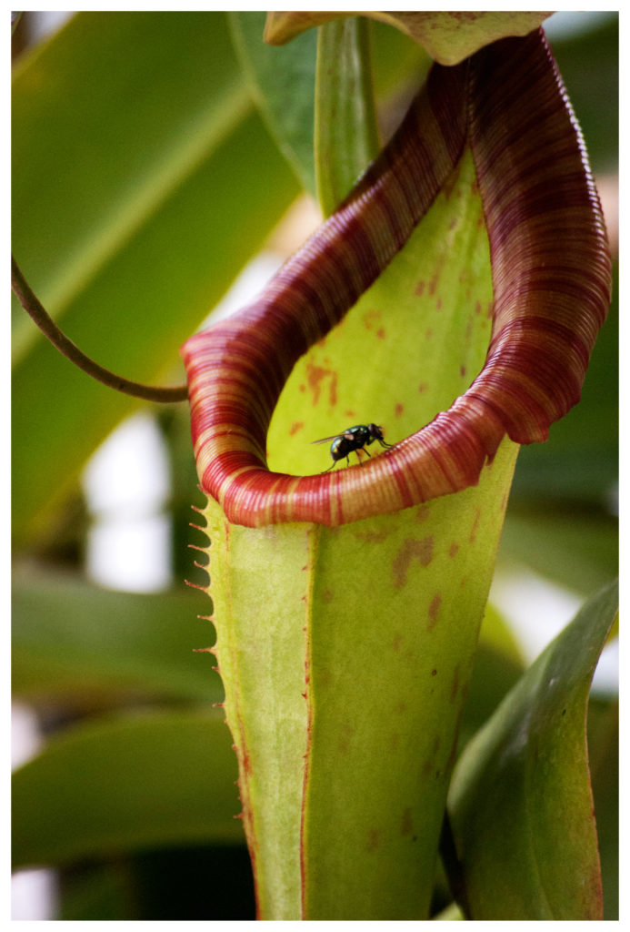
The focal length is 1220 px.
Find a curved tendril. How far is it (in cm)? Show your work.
Pixel: (78, 354)
Edges: (11, 287), (181, 400)
Span in pixels = √((181 − 11)² + (400 − 287)²) = 204 px
True span ≈ 3.1 cm
Distance from the camera = focal length × true span / span in pixels = 1220 × 3.1 / 204 = 18.5 cm
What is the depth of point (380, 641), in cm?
17.1
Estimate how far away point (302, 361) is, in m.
0.207
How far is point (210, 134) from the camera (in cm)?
27.2
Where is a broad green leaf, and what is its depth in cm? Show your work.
Pixel: (124, 221)
Edges: (38, 534), (180, 15)
Span in pixels = √((180 − 38)² + (534 − 15)²) = 538 px
True span ≈ 12.1 cm
Distance from the camera = focal length × true span / span in pixels = 1220 × 12.1 / 538 = 27.4 cm
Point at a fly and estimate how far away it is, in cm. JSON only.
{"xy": [353, 441], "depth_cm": 18.4}
